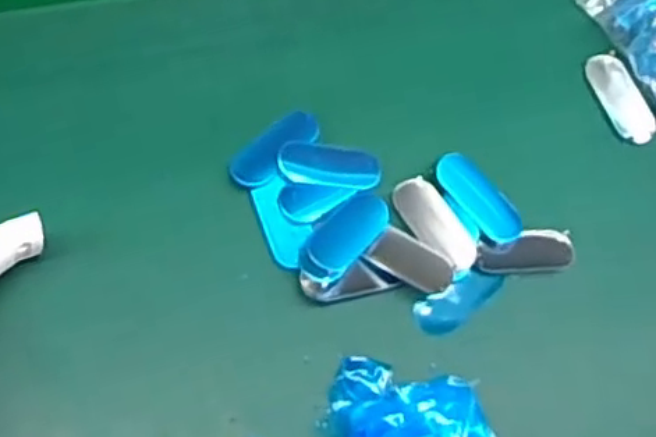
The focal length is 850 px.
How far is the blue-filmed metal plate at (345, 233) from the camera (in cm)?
45.9
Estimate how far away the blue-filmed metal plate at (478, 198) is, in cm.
47.7
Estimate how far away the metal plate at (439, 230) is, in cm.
47.2
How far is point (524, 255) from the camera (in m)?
0.47
